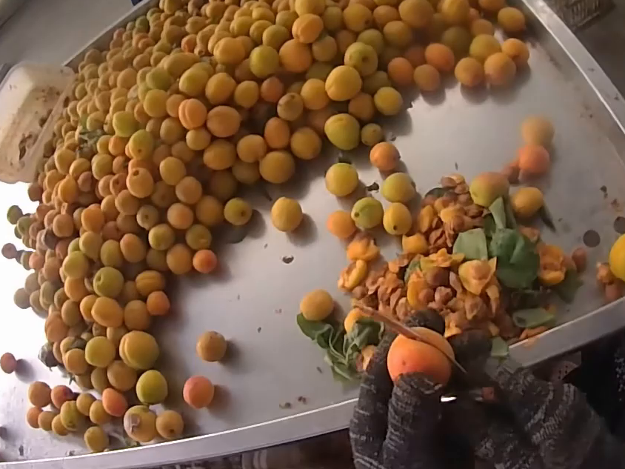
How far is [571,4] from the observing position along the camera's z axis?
0.828 metres

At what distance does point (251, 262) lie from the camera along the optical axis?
1.959ft

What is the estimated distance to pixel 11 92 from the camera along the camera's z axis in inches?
37.56

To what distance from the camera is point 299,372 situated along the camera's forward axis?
49.7cm

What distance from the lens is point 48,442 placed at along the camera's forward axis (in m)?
0.617

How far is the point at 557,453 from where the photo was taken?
193 mm

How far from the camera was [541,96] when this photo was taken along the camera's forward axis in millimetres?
503

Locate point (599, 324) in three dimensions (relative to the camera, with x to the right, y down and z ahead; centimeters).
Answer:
(25.4, 8.0, 34.1)

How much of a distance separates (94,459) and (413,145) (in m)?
0.611

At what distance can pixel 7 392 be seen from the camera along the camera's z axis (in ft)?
2.329

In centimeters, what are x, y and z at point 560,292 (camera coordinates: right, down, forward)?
(24.9, 5.8, 40.7)

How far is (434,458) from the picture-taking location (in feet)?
0.735

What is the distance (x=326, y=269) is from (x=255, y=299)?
9.8 centimetres

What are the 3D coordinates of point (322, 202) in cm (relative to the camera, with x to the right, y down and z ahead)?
(1.3, -4.3, 60.7)
